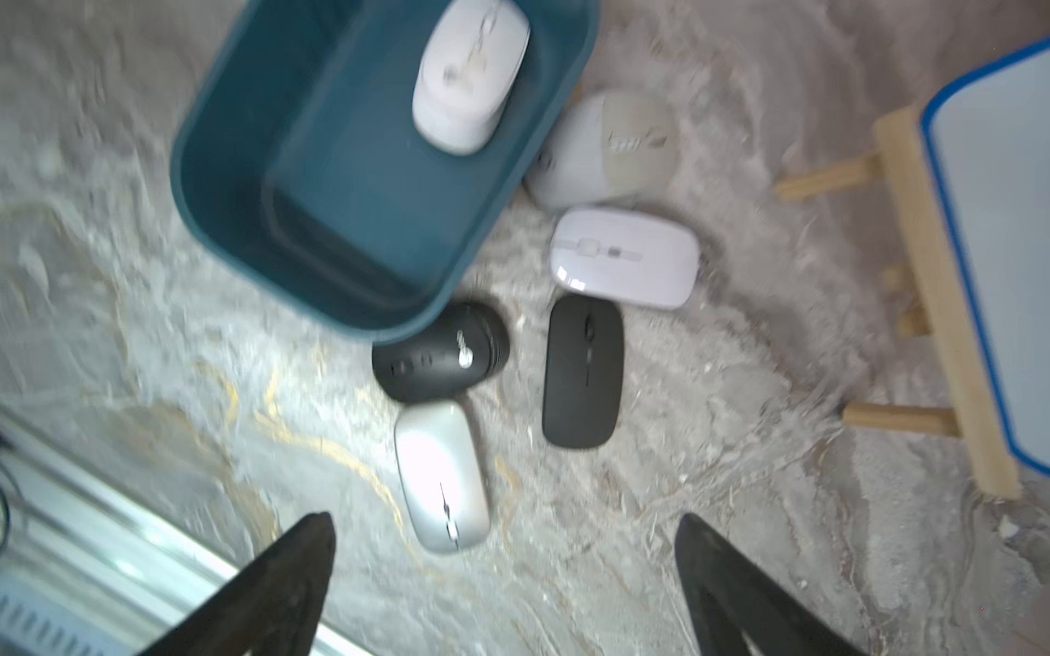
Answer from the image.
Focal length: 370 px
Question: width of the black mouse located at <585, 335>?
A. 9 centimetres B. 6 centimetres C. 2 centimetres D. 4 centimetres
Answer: B

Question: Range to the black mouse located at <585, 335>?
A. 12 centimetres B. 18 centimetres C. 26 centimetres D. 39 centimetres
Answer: C

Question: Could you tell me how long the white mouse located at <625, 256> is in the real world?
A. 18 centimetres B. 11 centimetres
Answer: B

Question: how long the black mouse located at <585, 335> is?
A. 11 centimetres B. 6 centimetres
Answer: A

